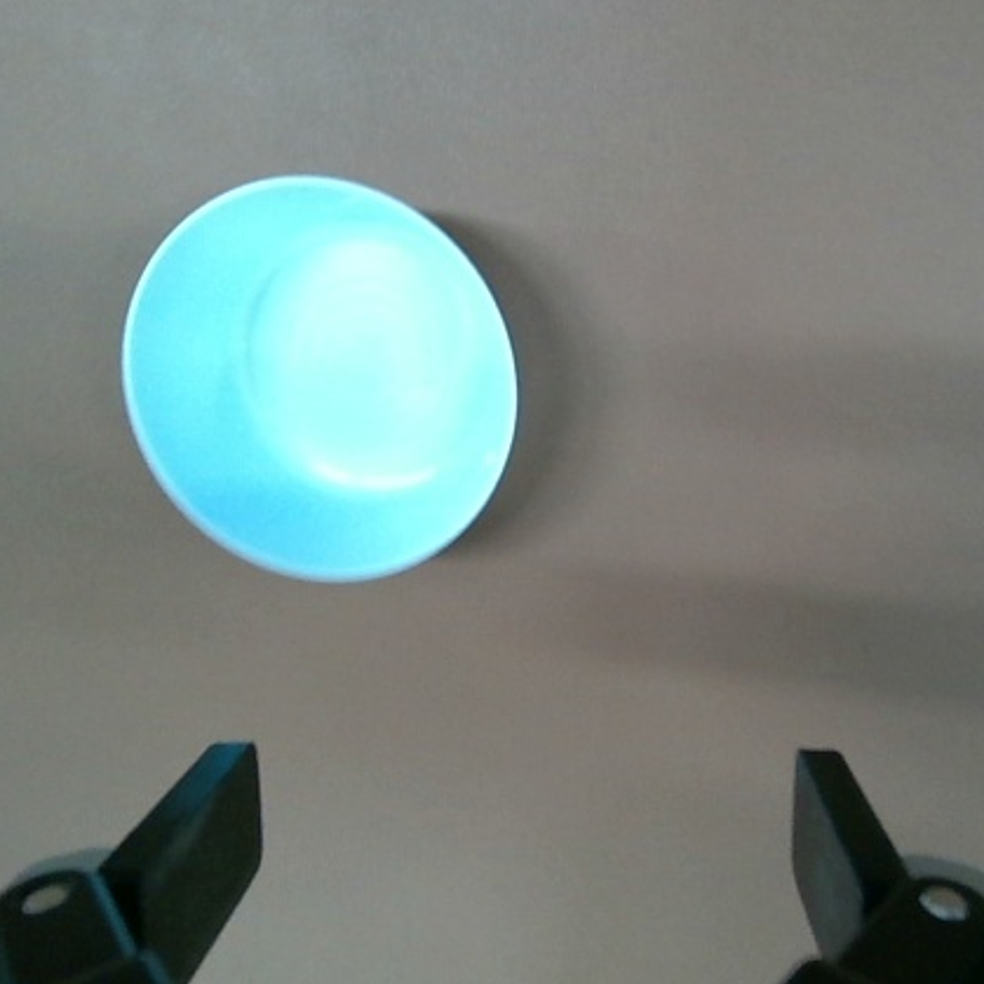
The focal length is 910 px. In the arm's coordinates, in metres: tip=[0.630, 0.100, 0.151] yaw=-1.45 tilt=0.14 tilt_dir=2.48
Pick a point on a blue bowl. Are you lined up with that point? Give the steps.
Blue bowl: at (320, 369)
Spot straight below the gripper: (604, 517)
Error right in the picture ≈ -0.095 m
Error up in the picture ≈ 0.051 m
Picture right, in the arm's axes = (cos(yaw), sin(yaw)) = (cos(-1.45), sin(-1.45)) = (0.121, -0.993)
Picture up, in the arm's axes = (-sin(yaw), cos(yaw)) = (0.993, 0.121)
Move = error right * picture right + error up * picture up = -0.095 * (0.121, -0.993) + 0.051 * (0.993, 0.121) = (0.039, 0.101) m
New position = tip + move = (0.630, 0.100) + (0.039, 0.101) = (0.669, 0.201) m
Distance to move = sqrt(0.039^2 + 0.101^2) = 0.108 m
Lined up (within 0.02 m)? 0.108 >= 0.02, so no
